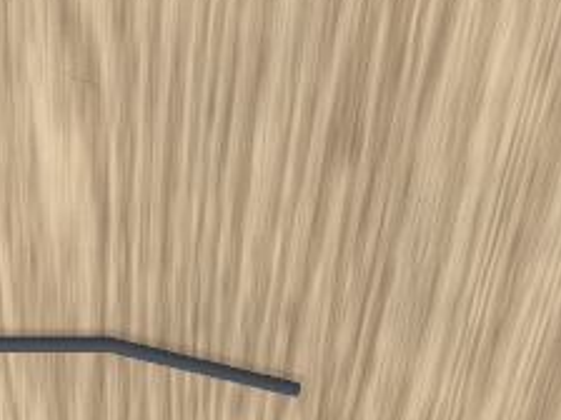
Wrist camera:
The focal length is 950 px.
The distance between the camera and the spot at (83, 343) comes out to 8.8 inches.
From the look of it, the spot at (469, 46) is 8.5 inches from the camera.
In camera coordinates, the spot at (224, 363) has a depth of 9.5 inches.
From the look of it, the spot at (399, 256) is 9.4 inches from the camera.
